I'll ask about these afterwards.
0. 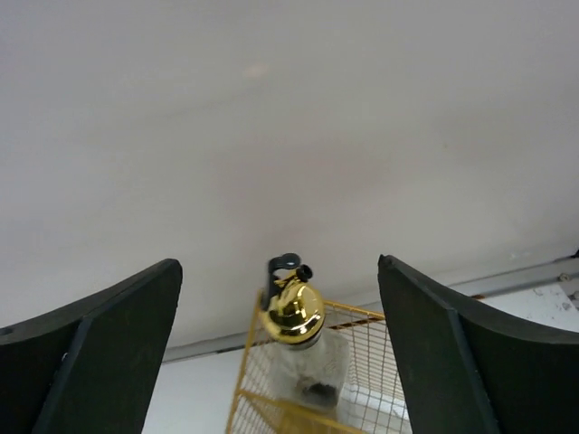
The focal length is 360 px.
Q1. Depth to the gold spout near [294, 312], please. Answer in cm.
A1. 18.2

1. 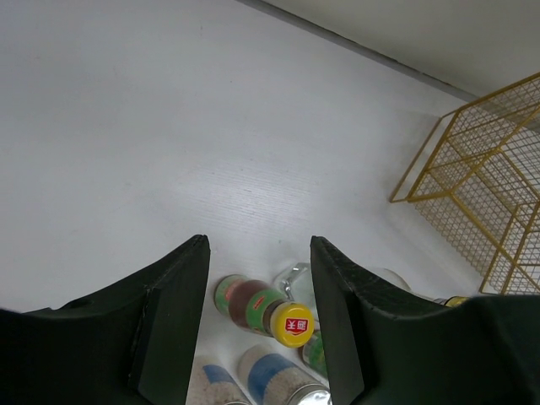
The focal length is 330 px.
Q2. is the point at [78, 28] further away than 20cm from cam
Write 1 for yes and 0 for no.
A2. 1

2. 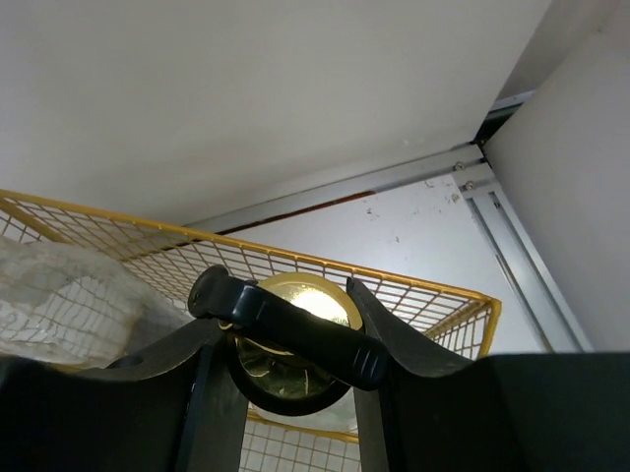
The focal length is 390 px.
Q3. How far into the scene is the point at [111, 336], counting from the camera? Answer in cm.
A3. 20.0

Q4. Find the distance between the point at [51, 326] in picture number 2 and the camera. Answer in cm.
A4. 16.7

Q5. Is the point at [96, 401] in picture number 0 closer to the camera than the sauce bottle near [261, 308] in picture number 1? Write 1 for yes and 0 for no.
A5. 1

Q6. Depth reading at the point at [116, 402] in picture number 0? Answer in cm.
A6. 9.6

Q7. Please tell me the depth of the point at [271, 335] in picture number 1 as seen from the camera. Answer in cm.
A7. 26.5

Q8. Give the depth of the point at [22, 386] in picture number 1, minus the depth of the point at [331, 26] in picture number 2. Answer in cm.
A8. -23.9

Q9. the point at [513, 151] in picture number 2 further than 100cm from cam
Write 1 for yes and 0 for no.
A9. 0

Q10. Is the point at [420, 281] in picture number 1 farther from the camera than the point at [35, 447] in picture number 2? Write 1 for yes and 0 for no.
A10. 1

